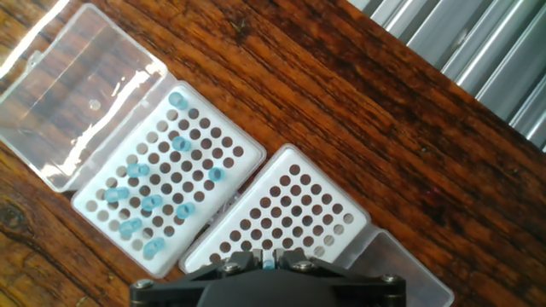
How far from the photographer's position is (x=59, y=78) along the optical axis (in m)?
0.316

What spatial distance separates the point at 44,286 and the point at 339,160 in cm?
26.5

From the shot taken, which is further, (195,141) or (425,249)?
(425,249)

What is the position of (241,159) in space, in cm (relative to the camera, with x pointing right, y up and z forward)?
(-2.4, -0.6, 27.1)

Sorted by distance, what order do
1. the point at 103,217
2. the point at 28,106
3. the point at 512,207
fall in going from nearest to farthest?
1. the point at 103,217
2. the point at 28,106
3. the point at 512,207

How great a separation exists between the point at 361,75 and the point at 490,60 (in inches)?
4.57

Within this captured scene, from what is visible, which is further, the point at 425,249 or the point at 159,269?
the point at 425,249

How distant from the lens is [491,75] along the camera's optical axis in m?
0.340

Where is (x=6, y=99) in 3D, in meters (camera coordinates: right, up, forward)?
(-0.215, 0.041, 0.308)

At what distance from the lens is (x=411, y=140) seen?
33.4 cm

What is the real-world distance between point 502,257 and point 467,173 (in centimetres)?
7.9

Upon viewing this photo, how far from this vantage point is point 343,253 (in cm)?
28.4

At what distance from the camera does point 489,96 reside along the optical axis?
33.9 cm

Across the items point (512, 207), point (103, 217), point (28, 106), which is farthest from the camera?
point (512, 207)

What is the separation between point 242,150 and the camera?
272 millimetres

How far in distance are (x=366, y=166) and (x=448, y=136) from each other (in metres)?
0.077

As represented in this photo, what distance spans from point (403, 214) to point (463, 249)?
6.1 centimetres

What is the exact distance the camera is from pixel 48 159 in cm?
31.3

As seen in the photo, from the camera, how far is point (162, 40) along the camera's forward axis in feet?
1.074

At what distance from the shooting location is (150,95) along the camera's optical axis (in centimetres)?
28.3

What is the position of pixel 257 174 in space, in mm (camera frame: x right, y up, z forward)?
(-14, -18, 285)

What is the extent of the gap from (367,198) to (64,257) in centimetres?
25.7

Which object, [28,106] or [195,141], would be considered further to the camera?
[28,106]
